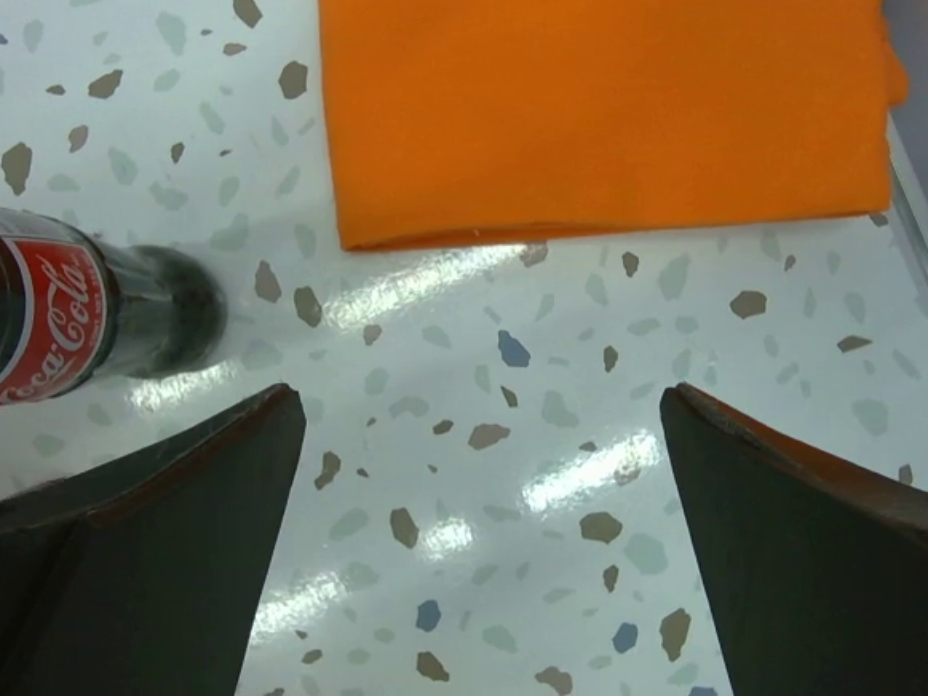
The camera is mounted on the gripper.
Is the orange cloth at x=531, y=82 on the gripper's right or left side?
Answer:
Right.
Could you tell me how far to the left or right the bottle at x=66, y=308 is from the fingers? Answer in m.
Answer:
Left by 0.119 m.
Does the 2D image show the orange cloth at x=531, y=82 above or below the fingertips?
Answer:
Above.
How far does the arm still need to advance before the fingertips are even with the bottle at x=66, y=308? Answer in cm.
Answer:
About 3.6 cm.
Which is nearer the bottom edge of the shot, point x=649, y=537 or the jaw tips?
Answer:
Point x=649, y=537.
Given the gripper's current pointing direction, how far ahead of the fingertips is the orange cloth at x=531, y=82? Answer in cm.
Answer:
About 18.7 cm.
